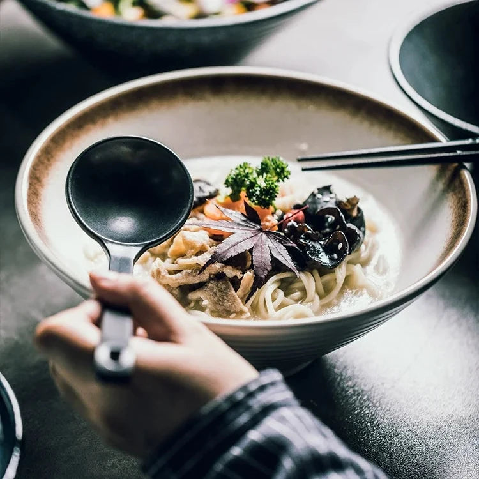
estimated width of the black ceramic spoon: 5 centimetres
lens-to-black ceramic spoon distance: 43 centimetres
